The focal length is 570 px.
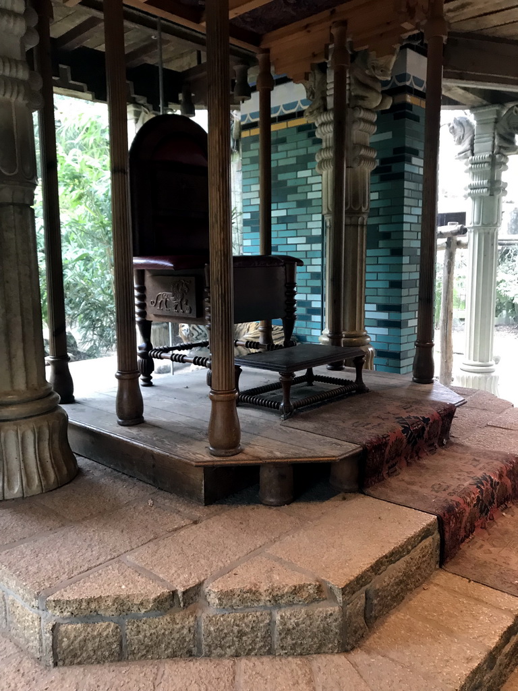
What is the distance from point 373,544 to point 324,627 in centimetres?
33

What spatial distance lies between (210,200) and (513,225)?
52.9ft

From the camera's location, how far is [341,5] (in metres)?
3.28

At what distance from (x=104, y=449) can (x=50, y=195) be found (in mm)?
1317

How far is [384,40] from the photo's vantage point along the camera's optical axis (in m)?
3.53

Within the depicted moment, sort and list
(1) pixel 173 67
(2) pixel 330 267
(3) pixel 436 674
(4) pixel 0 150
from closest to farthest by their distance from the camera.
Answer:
1. (3) pixel 436 674
2. (4) pixel 0 150
3. (2) pixel 330 267
4. (1) pixel 173 67

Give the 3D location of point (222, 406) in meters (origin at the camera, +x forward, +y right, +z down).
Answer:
(2.20, -0.14, 0.24)

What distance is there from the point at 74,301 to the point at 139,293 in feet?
24.6

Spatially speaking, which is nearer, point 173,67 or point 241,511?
point 241,511

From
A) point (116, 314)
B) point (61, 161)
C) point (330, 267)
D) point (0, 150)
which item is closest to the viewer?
point (0, 150)

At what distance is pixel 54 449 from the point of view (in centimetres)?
234

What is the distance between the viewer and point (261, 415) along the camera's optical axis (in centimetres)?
281

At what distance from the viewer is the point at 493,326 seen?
21.8 ft

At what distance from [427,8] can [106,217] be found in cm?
850

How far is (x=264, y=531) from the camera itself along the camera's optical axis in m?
2.02

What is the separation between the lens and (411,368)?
210 inches

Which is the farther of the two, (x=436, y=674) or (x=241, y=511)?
(x=241, y=511)

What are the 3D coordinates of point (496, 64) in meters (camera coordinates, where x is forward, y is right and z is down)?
(4.61, 1.93, -2.28)

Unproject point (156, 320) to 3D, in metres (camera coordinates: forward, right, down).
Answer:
(3.39, -0.61, -0.15)

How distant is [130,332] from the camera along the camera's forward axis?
256 cm

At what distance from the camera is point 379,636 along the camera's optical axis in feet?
5.79

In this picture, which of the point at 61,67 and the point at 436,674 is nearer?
the point at 436,674

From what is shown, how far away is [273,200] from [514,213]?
12993mm
